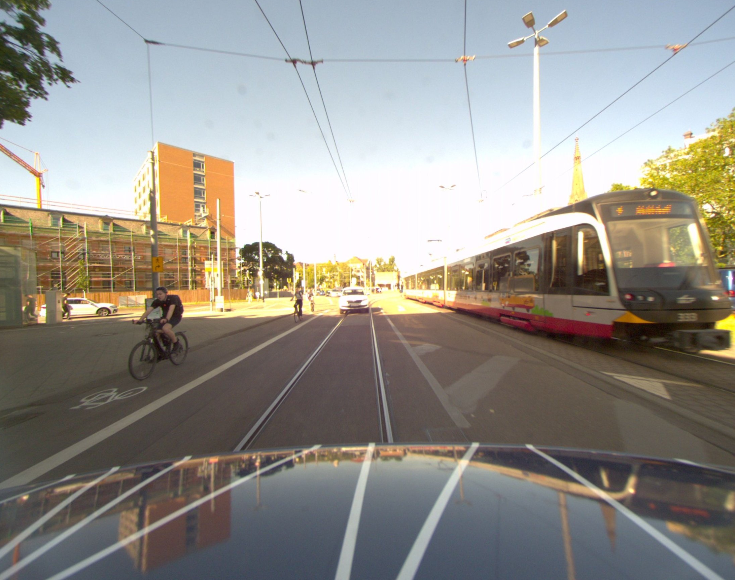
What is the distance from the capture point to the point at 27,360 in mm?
8113

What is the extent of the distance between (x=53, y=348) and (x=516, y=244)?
14727 mm

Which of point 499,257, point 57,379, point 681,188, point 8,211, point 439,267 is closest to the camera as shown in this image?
point 681,188

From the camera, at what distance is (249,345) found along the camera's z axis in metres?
9.74

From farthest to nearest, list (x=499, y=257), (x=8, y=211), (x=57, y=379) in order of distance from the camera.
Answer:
(x=8, y=211)
(x=499, y=257)
(x=57, y=379)

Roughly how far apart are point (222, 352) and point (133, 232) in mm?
51692

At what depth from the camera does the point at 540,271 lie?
12238mm

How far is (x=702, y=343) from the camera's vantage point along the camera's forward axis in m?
5.55

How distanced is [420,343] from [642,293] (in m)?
4.96

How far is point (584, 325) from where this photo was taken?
6.33 m

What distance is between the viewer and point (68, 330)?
14.6 m

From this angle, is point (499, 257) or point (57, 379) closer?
point (57, 379)

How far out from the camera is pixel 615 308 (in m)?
5.62

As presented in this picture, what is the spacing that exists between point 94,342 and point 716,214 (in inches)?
660

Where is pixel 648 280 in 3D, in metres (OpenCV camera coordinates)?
(4.95, -0.16, 5.31)

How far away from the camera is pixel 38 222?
41.2 metres

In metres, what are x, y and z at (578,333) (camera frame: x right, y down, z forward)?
(4.54, 0.94, 6.51)

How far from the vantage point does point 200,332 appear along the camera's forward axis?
40.8 feet

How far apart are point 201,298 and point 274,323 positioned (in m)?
40.6

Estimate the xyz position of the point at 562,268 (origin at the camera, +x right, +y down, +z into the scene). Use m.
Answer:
(4.41, -0.48, 6.86)

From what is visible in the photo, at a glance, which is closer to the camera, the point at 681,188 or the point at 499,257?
the point at 681,188

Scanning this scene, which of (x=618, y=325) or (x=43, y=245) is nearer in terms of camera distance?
(x=618, y=325)

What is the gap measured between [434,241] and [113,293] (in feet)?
144
